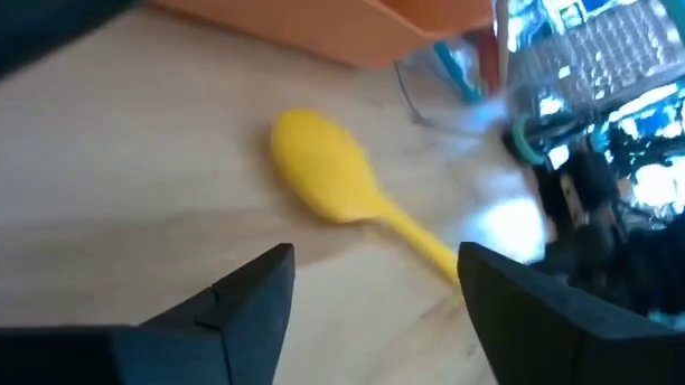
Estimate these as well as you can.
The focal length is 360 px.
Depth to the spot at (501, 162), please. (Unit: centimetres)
37.6

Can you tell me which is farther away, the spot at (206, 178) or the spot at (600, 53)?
spot at (600, 53)

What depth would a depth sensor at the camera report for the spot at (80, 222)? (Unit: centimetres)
8.6

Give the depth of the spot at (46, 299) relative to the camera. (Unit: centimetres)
7.7

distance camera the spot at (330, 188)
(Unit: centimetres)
14.7

